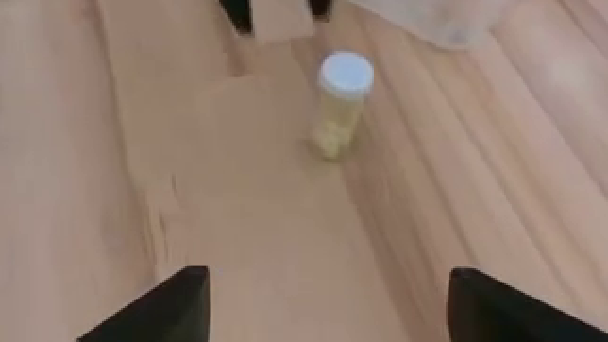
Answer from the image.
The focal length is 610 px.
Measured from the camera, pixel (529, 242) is 333 millimetres away.
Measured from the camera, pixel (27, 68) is 363 millimetres away.
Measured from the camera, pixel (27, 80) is 359 millimetres away.
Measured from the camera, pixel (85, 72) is 366 millimetres away.
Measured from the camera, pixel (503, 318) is 85 millimetres away.
